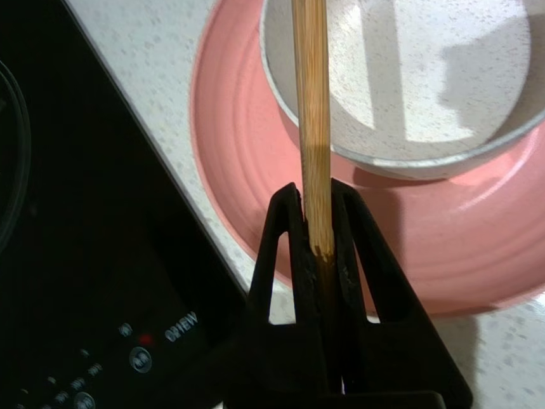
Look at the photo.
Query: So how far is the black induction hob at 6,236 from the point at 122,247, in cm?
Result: 10.1 centimeters
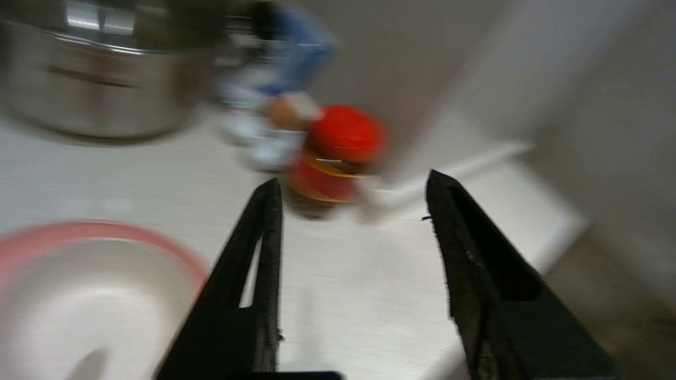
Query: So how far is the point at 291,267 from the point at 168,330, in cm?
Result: 14.4 centimeters
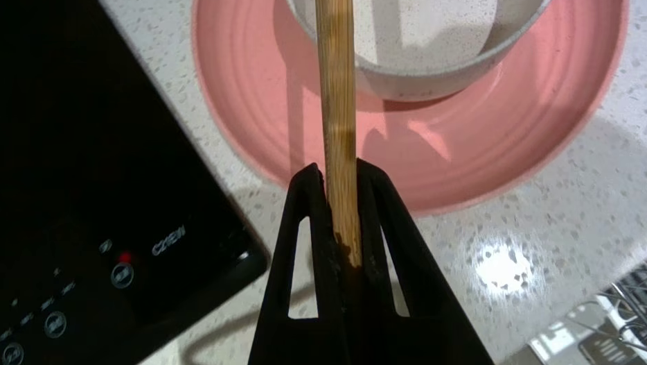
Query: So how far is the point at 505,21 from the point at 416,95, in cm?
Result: 6.5 centimeters
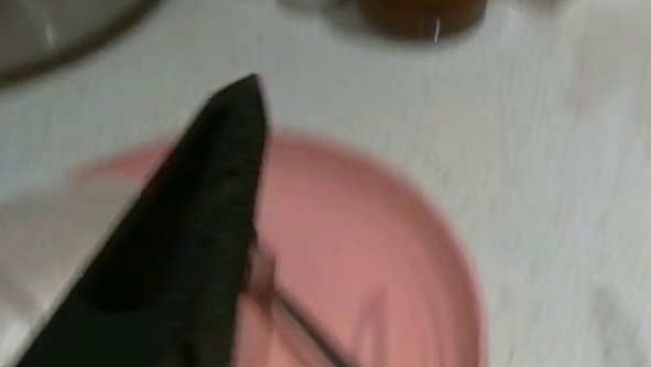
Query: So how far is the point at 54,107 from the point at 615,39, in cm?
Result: 32.6 centimeters
